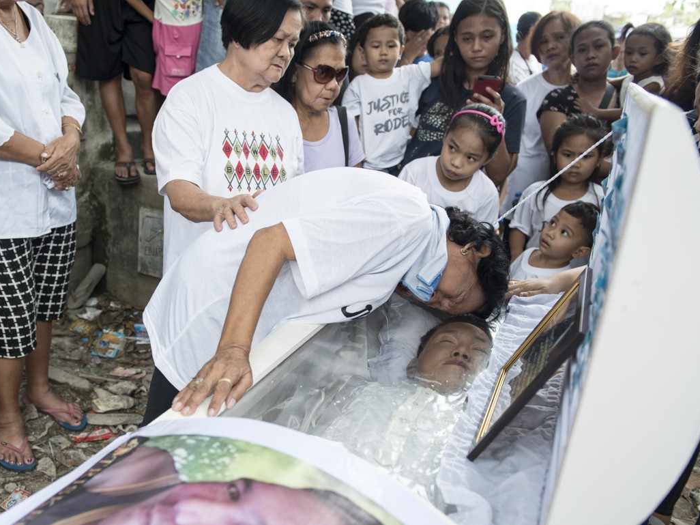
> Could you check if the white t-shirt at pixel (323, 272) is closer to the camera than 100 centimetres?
no
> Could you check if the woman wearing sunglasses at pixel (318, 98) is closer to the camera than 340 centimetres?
yes
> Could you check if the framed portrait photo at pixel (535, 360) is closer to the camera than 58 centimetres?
no
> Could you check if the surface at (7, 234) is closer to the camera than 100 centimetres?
no
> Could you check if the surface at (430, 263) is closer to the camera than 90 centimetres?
no
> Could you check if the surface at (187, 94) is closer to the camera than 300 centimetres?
yes
